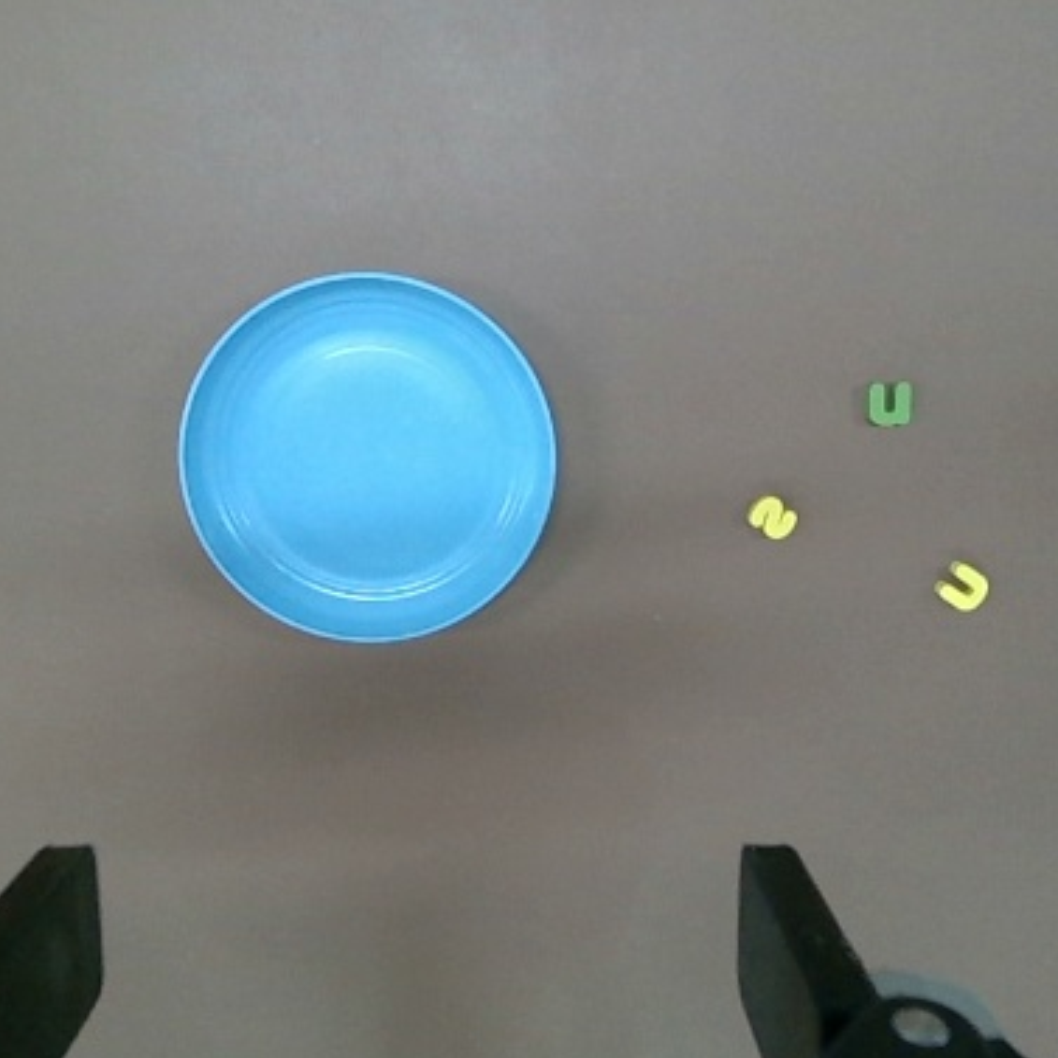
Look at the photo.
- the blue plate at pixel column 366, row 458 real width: 20.0 centimetres
